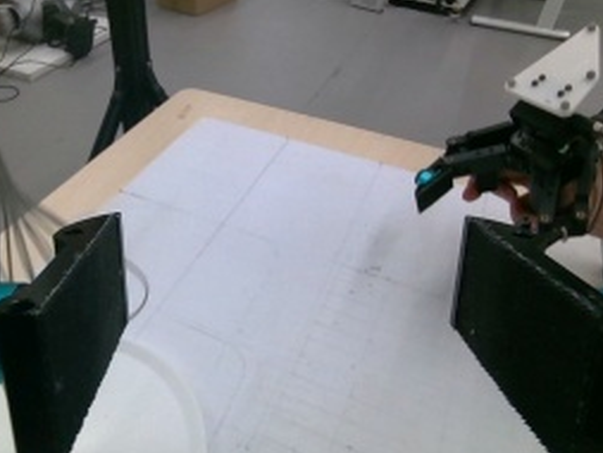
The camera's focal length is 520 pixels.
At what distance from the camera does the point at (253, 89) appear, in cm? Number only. 220.2
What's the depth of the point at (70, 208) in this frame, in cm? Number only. 54.3
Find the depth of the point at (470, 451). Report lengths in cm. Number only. 38.9
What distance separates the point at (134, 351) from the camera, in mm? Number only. 402
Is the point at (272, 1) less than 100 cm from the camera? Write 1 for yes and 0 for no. 0
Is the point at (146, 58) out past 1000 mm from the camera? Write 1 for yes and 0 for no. 1
